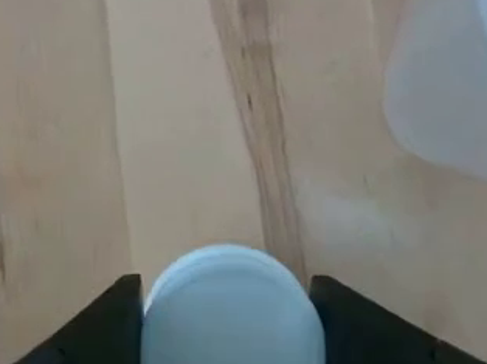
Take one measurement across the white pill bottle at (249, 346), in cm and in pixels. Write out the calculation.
Actual size ≈ 3.1 cm
Edges: (141, 346), (324, 346)
Size in pixels = 324 - 141 = 183 px
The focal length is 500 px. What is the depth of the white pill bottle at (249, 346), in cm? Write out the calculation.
Depth = focal length * actual size / size in pixels = 500 * 3.1 / 183 = 8.5 cm
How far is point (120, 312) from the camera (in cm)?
8.5
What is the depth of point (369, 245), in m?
0.156
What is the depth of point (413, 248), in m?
0.155
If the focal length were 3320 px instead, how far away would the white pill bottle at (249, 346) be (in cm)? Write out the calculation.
Depth = focal length * actual size / size in pixels = 3320 * 3.1 / 183 = 56.2 cm
